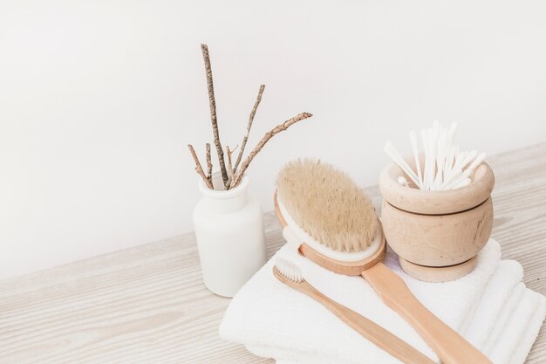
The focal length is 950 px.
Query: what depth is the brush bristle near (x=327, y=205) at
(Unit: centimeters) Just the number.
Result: 88.1
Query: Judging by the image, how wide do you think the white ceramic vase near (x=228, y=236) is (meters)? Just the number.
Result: 0.065
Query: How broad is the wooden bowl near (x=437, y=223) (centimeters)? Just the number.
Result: 10.2
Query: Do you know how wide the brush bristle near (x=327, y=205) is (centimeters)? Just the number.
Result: 6.6
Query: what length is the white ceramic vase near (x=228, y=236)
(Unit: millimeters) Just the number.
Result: 120
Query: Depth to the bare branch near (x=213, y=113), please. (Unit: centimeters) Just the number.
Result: 89.4
